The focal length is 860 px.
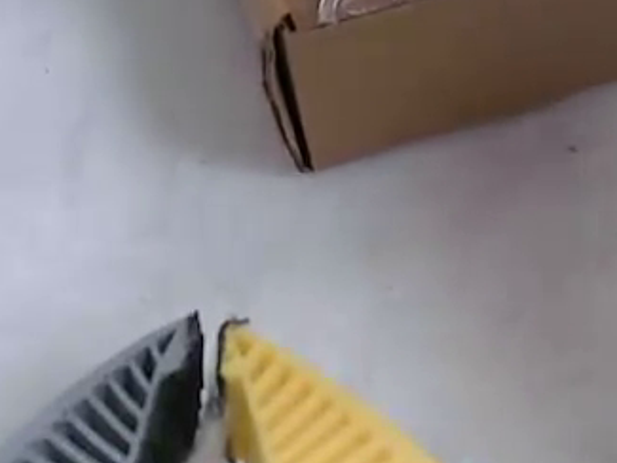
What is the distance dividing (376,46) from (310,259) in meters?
0.05

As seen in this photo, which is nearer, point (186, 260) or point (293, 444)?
point (293, 444)

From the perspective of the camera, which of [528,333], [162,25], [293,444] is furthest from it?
[162,25]

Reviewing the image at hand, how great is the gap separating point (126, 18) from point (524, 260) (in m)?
0.12

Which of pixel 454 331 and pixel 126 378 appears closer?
pixel 126 378

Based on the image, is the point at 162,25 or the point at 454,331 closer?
the point at 454,331

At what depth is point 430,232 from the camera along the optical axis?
0.18 m

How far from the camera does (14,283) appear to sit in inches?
7.36

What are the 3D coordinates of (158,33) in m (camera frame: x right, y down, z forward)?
(-0.038, -0.050, 0.215)

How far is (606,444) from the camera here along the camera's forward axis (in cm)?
15.9

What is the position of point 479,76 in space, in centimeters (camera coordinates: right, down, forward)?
(3.4, -3.1, 17.4)

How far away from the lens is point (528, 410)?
16.3 centimetres

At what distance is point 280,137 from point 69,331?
64 millimetres

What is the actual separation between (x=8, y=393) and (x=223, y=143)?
7.2 centimetres

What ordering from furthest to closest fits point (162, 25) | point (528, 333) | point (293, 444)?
point (162, 25), point (528, 333), point (293, 444)

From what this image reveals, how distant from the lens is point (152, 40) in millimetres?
214

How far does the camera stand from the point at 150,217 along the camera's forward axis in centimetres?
19.1

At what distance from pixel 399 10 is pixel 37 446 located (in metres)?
0.09

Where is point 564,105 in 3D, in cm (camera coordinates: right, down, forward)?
(5.6, -2.8, 19.2)

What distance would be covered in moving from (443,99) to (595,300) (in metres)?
0.05

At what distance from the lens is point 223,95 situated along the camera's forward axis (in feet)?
0.67

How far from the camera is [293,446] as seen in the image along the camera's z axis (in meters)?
0.11

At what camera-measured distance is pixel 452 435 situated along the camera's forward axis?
6.40 inches
